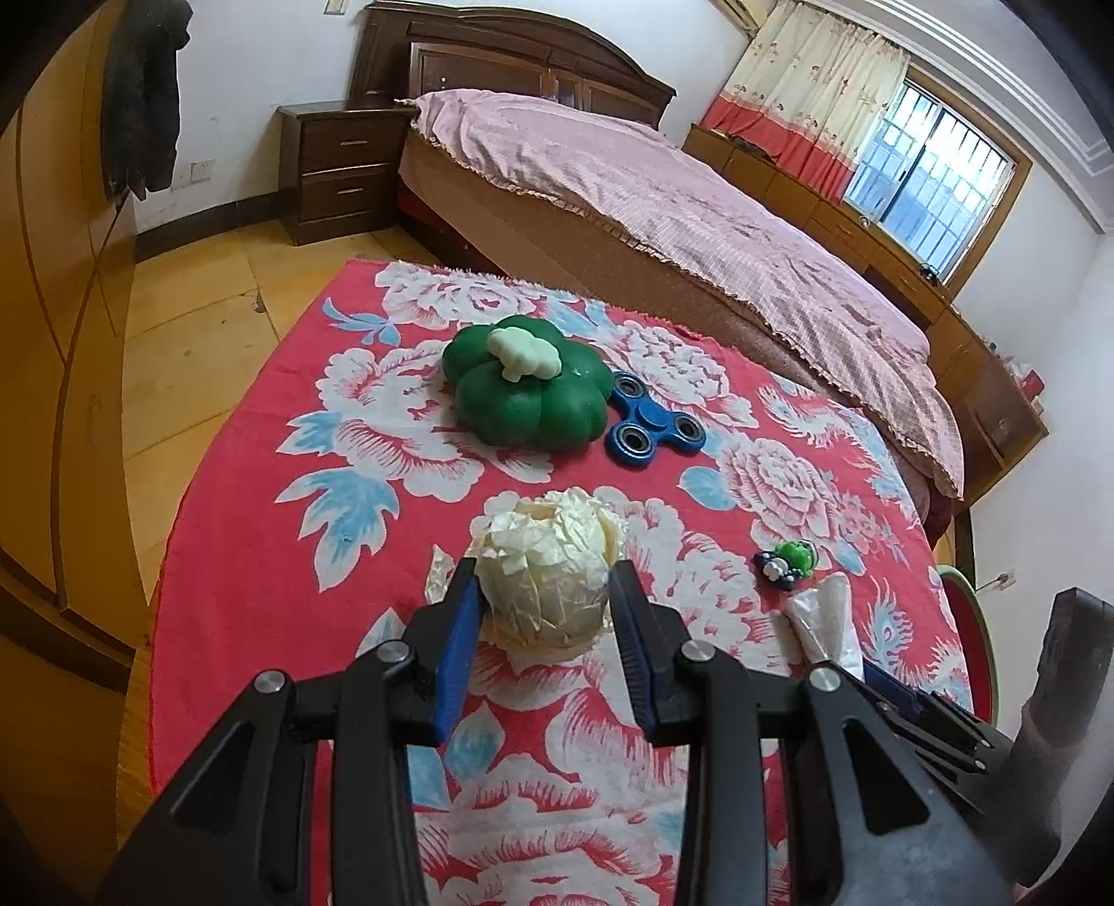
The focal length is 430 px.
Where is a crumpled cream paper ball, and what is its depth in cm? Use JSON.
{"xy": [547, 569], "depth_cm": 11.1}
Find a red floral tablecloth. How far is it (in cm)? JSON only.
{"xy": [279, 558], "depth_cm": 14.4}
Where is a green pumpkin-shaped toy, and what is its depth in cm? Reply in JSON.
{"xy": [526, 391], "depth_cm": 20.4}
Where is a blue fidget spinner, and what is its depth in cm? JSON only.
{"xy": [652, 422], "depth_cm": 24.6}
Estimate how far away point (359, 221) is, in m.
1.30
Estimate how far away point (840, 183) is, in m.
2.11
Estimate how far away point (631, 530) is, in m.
0.21
